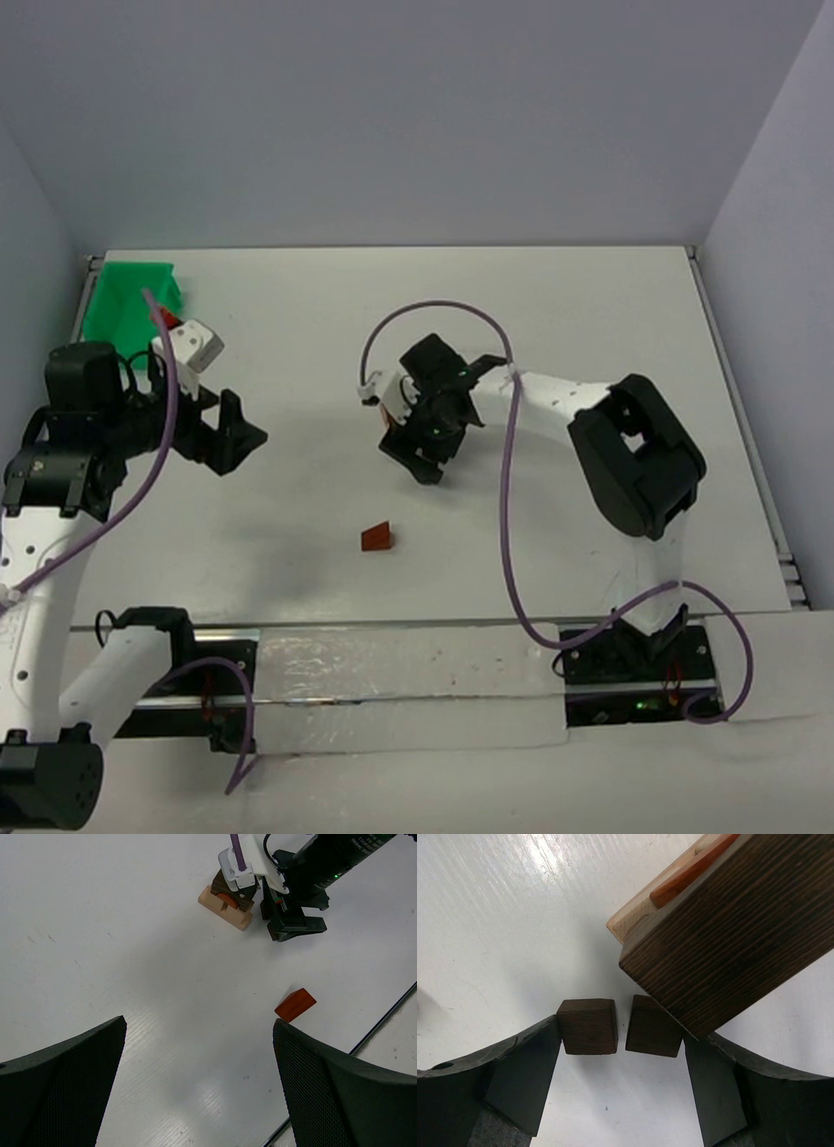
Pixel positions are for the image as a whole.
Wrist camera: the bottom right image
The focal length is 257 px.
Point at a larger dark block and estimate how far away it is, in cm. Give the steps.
Position in the image: (736, 925)
Edge pixels: (703, 873), (791, 976)
Size in pixels = √((791 - 703)² + (976 - 873)²) = 135 px
Real size ≈ 3.0 cm
Depth = focal length × real size / size in pixels = 257 × 3.0 / 135 = 5.7 cm
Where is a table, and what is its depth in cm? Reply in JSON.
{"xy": [495, 913], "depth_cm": 12.8}
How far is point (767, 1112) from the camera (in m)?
0.06
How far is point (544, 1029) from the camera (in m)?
0.12
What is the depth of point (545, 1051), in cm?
12.4
